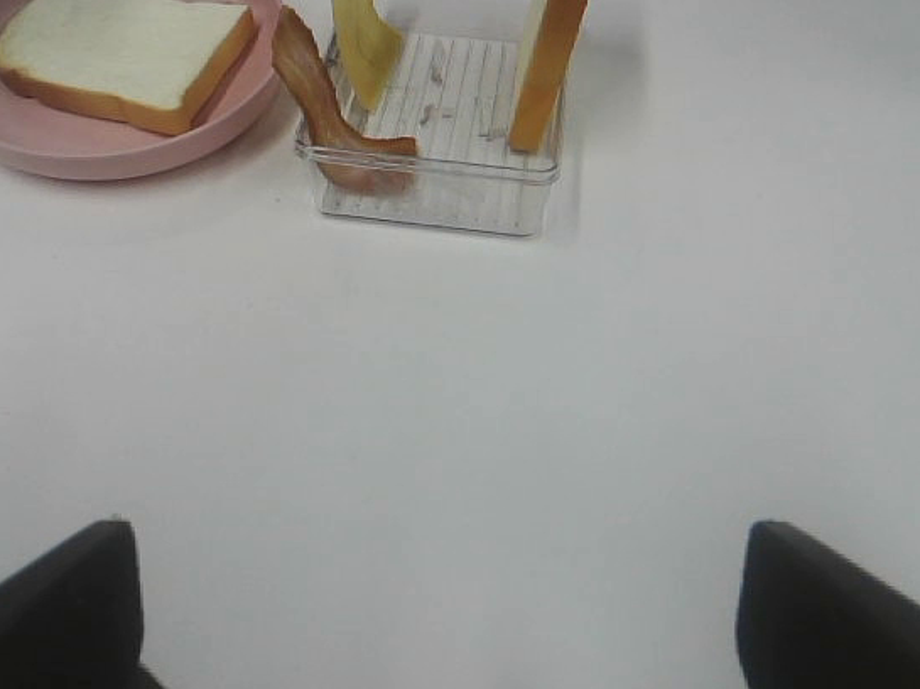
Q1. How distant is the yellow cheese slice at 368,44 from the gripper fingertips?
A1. About 0.434 m

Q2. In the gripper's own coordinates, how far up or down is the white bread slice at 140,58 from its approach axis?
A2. 0.061 m up

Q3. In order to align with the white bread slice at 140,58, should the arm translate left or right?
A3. Left

